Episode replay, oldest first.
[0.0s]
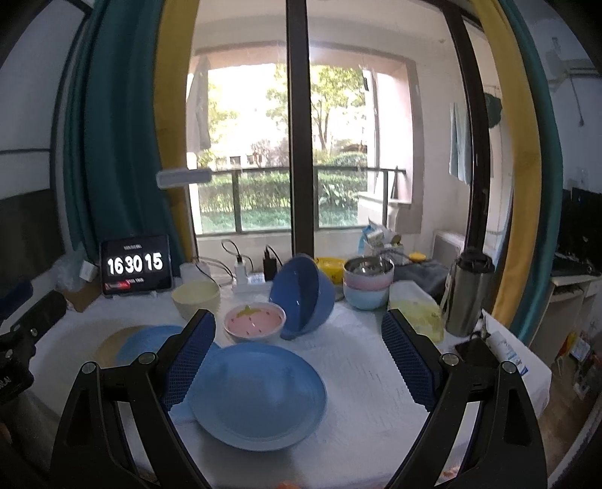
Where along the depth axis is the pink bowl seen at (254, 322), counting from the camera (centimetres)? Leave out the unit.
45.6
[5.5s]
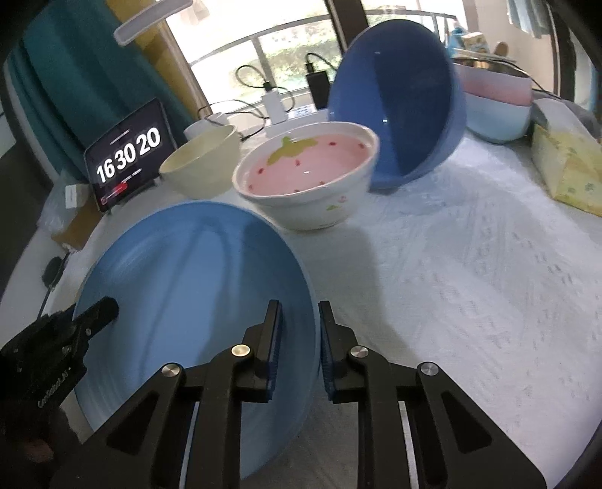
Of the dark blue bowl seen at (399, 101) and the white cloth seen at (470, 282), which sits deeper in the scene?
dark blue bowl
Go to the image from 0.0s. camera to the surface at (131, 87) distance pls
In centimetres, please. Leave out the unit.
43.3
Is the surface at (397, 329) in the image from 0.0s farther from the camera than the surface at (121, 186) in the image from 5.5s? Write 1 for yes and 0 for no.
0
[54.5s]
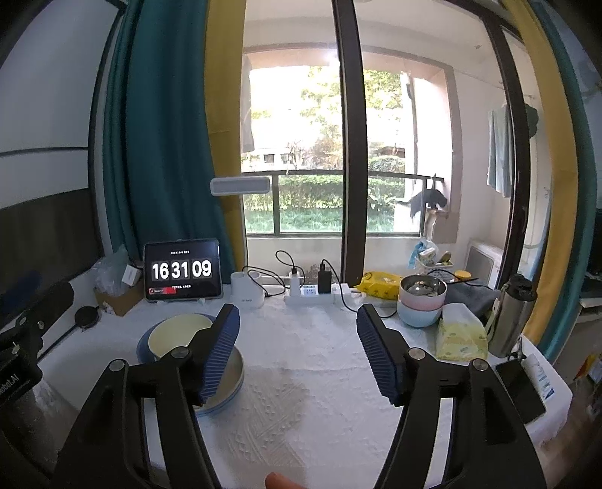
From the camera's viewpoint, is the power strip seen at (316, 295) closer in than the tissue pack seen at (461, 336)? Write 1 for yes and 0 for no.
0
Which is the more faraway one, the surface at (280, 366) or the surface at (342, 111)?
surface at (342, 111)
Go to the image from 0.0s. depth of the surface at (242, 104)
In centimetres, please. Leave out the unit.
168.7
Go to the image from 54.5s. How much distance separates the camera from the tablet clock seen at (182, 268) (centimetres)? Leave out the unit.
62.1
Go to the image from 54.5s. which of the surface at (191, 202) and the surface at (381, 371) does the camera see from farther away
surface at (191, 202)
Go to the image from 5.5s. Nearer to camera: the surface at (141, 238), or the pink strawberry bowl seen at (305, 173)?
surface at (141, 238)
